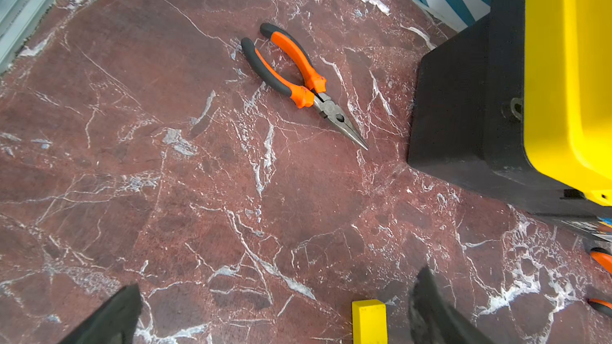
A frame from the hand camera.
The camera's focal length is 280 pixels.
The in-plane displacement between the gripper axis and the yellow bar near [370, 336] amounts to 3.6 in right and 7.2 in down.
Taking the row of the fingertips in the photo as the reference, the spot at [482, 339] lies below it.
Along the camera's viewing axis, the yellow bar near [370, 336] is 10.2 in out.
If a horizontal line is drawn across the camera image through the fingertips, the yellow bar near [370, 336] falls below it.
